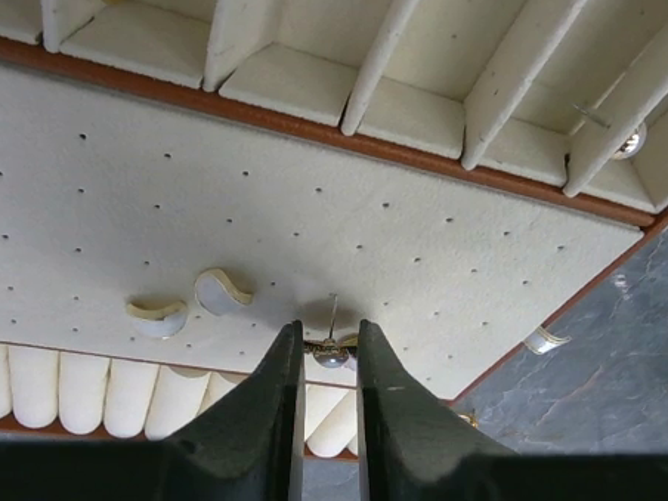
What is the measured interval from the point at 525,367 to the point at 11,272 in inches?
7.15

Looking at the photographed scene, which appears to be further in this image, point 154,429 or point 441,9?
point 154,429

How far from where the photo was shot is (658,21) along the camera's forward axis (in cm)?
10.8

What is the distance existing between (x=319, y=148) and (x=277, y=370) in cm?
4.1

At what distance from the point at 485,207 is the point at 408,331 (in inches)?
1.93

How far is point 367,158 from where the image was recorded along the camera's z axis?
109mm

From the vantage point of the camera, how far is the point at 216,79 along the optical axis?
97 millimetres

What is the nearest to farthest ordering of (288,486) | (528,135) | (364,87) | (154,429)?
1. (288,486)
2. (364,87)
3. (528,135)
4. (154,429)

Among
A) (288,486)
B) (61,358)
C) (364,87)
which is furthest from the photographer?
(61,358)

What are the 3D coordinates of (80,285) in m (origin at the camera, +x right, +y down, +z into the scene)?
(-0.059, 0.008, 0.135)

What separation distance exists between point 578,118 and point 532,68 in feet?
0.118

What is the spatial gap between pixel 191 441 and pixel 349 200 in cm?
5.9

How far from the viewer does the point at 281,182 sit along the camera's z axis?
0.113 meters

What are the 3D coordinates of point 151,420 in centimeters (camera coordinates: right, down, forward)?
(-6.2, 5.7, 19.6)

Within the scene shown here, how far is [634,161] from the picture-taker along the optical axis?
0.132 m

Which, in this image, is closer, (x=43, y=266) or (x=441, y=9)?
(x=441, y=9)

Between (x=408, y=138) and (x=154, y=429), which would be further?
(x=154, y=429)

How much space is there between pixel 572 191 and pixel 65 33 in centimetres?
9.6

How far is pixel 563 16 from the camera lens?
0.289ft

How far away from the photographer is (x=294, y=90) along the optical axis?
0.339 ft

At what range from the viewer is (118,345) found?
155 mm

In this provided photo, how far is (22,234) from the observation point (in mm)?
121

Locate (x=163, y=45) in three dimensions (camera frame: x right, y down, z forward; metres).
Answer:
(-0.029, -0.034, 0.097)
